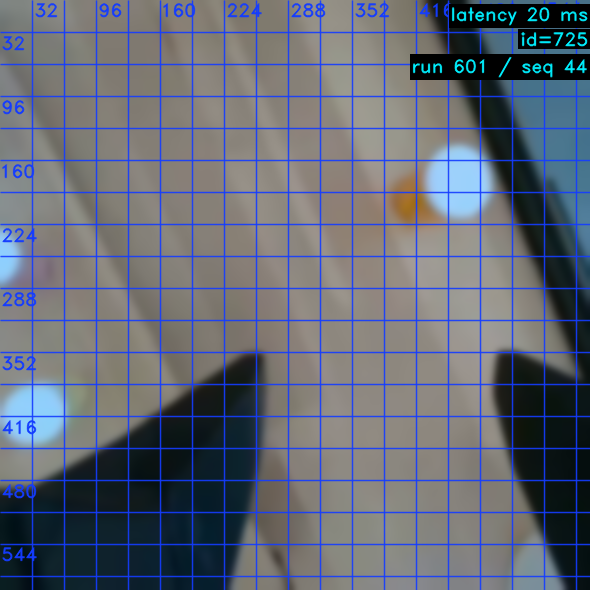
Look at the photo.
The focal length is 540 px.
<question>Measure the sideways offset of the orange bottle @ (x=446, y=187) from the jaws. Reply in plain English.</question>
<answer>The left/right gap between the gripper fingers and the orange bottle @ (x=446, y=187) measures 64 mm to the right.</answer>
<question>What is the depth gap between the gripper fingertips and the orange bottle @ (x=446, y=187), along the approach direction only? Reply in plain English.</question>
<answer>The forward distance from the fingertips along the gripper's pointing direction to the orange bottle @ (x=446, y=187) is 238 mm.</answer>
